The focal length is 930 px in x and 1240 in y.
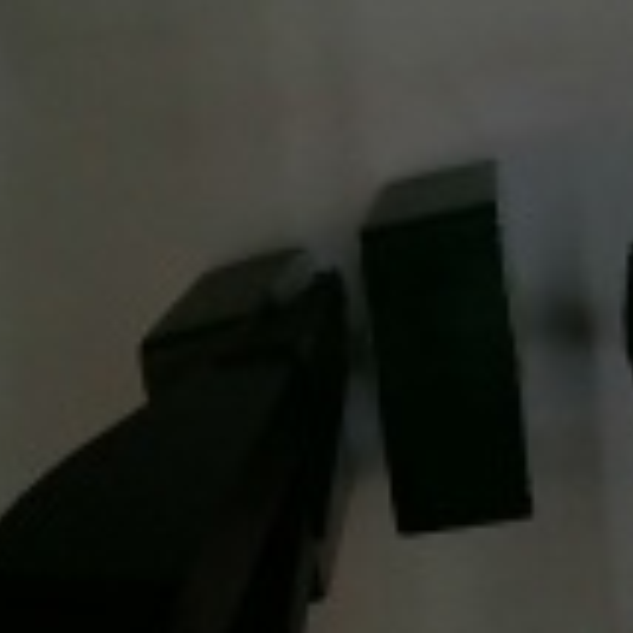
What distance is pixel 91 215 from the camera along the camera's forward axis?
178 millimetres

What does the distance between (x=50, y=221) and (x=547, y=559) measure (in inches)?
4.09

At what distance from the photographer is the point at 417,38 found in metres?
0.162

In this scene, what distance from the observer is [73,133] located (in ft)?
0.576

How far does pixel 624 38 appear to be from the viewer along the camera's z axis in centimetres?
15.3

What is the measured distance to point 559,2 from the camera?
155 mm

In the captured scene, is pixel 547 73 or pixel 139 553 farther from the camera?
pixel 547 73

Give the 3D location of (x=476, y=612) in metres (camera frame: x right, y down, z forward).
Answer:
(0.031, 0.042, 0.178)

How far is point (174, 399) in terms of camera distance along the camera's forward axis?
0.107 meters

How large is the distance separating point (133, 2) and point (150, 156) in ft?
0.069

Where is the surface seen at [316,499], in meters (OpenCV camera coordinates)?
(0.000, 0.019, 0.131)

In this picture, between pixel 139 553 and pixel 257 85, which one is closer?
pixel 139 553

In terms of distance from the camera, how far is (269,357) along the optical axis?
11.5cm

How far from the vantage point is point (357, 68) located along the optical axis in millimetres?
164

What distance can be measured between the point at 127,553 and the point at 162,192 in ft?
0.322
